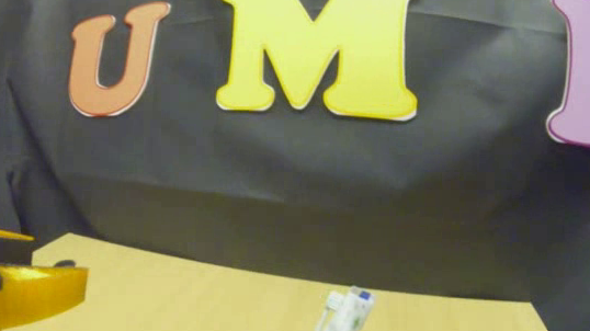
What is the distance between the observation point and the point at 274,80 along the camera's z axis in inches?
24.04

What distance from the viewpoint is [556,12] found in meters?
0.432

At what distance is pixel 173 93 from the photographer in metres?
0.668

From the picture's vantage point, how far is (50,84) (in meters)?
0.744

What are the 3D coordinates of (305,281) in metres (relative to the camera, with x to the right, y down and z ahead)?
(0.019, 0.246, 0.633)

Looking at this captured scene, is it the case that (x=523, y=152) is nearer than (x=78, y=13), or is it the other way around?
(x=523, y=152)

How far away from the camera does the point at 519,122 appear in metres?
0.477

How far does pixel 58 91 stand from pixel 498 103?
0.957 m

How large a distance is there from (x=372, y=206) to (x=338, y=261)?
0.141 m

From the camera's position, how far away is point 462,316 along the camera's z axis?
1.678 feet

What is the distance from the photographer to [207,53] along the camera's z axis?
2.114 ft

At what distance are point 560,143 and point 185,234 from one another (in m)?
0.729

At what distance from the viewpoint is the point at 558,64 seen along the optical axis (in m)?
0.440

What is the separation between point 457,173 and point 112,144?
69.0 cm

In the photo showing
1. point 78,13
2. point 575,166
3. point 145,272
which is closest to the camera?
point 575,166

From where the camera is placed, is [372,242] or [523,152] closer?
[523,152]

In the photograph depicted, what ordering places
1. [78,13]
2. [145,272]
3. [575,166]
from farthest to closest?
1. [78,13]
2. [145,272]
3. [575,166]

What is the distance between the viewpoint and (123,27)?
69.6 centimetres

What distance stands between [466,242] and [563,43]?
44.4 cm

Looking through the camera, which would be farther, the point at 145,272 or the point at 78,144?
the point at 78,144

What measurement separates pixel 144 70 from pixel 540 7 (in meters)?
0.773

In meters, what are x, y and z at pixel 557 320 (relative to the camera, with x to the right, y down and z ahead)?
(0.543, 0.328, 0.505)

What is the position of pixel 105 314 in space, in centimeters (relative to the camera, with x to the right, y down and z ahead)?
(-31.5, 25.9, 46.8)
